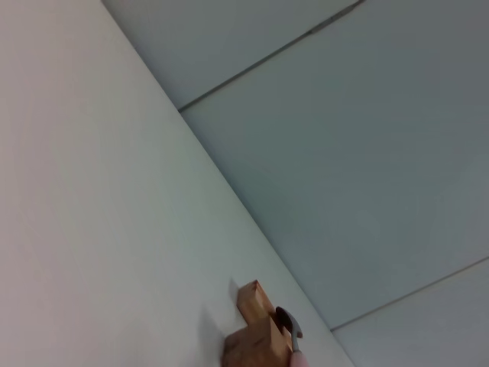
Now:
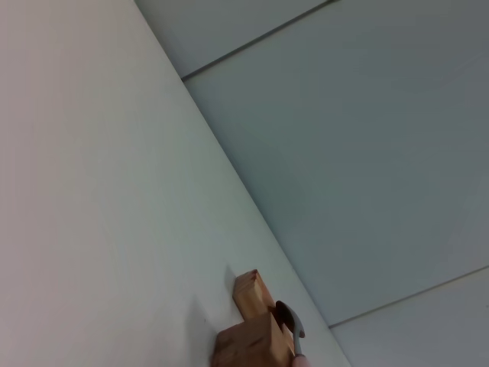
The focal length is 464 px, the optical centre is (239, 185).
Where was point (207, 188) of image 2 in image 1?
[208, 209]
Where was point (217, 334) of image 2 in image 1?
[225, 338]
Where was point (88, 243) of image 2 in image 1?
[118, 268]
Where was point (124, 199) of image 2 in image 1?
[141, 228]
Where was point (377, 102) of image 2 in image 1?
[359, 119]
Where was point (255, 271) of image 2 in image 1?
[256, 282]
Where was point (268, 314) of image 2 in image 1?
[268, 318]
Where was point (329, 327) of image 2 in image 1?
[331, 330]
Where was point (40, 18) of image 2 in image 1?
[63, 83]
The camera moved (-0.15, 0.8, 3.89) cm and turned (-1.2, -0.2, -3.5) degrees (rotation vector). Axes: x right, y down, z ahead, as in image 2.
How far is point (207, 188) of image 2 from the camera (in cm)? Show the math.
In image 1: (208, 209)
Lens distortion: small
Without the rotation = (208, 209) rotated by (1.2, 0.2, 3.5) degrees = (209, 197)
Parallax in y = 197 − 188 = 9 px, too small to triangulate
Depth ≈ 33.6 cm
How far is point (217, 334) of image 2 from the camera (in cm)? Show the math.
In image 1: (225, 338)
Lens distortion: small
Without the rotation = (225, 338) rotated by (1.2, 0.2, 3.5) degrees = (218, 326)
Parallax in y = 326 − 334 = -8 px, too small to triangulate
Depth ≈ 22.0 cm
